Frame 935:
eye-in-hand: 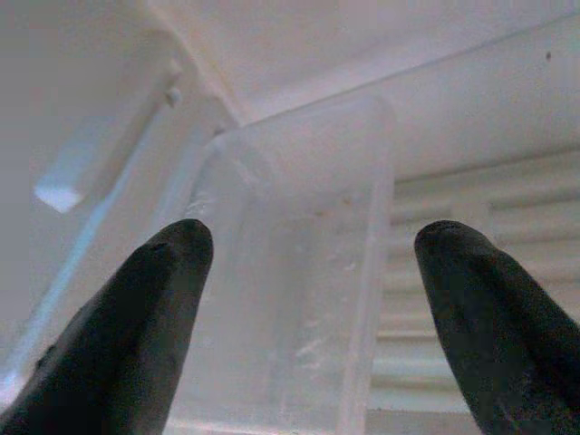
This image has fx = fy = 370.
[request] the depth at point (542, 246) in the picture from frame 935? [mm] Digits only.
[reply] 272
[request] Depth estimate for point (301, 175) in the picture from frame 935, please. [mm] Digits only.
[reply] 345
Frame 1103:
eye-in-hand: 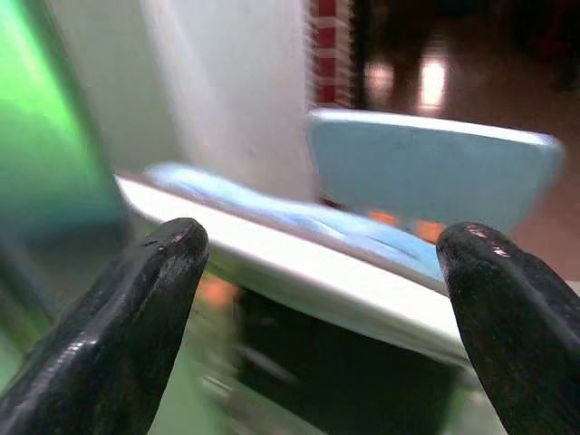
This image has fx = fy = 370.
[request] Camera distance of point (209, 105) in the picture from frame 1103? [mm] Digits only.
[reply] 806
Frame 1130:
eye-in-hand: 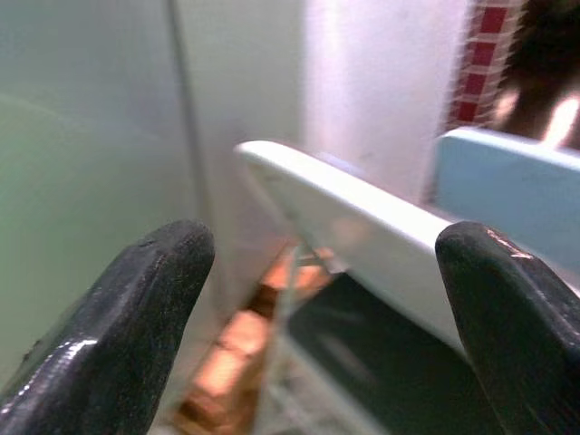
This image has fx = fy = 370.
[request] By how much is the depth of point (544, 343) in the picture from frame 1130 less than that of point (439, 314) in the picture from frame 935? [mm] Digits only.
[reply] 22
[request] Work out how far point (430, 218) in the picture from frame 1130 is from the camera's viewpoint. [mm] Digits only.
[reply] 227
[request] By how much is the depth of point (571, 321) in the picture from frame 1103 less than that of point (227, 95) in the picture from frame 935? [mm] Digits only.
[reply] 235
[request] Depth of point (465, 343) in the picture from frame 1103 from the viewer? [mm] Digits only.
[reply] 87
